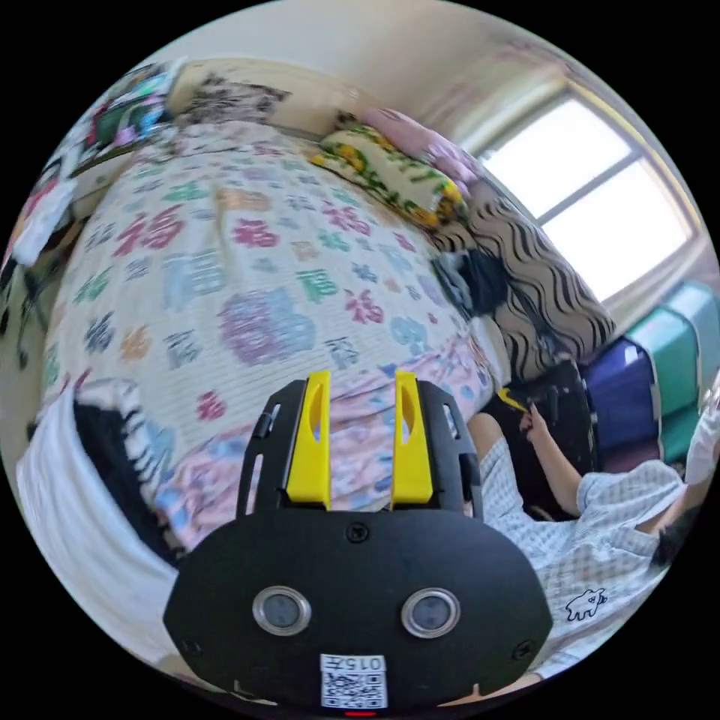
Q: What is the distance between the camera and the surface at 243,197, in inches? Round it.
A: 19 inches
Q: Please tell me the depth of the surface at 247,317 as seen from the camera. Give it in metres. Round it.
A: 0.37 metres
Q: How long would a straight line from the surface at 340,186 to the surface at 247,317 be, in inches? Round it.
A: 35 inches
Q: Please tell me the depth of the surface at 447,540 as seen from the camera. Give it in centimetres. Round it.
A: 4 centimetres
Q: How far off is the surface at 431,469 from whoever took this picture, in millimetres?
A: 68 millimetres
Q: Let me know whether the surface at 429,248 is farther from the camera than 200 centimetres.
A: no
